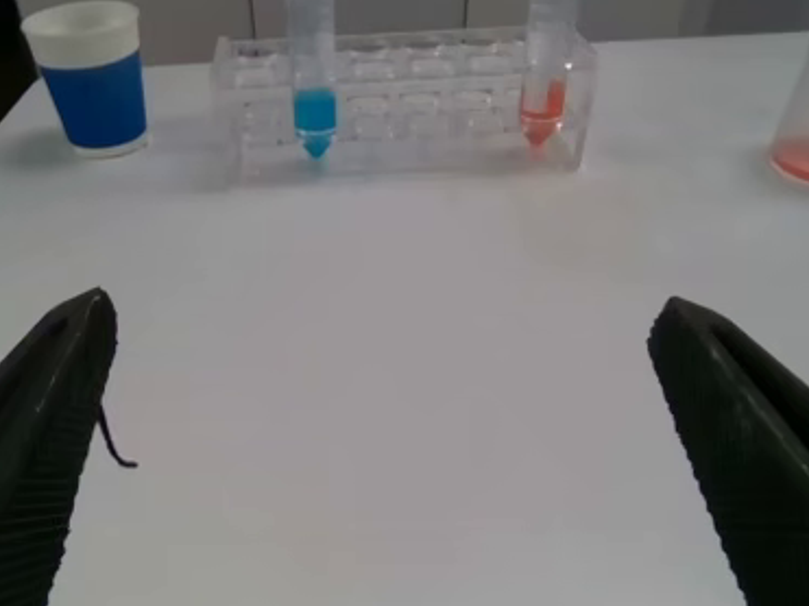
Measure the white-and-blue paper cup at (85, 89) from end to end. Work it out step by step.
Actual size ≈ 10.7 cm
Edges: (78, 2), (92, 156)
Size in pixels = √((92 - 78)² + (156 - 2)²) = 155 px
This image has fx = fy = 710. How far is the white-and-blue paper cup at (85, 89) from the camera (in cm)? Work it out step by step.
Depth = focal length × actual size / size in pixels = 710 × 10.7 / 155 = 49.0 cm
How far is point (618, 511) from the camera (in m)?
0.26
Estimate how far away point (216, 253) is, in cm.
41.1
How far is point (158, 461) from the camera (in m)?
0.29
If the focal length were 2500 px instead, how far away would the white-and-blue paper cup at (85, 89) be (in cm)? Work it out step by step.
Depth = focal length × actual size / size in pixels = 2500 × 10.7 / 155 = 172.6 cm
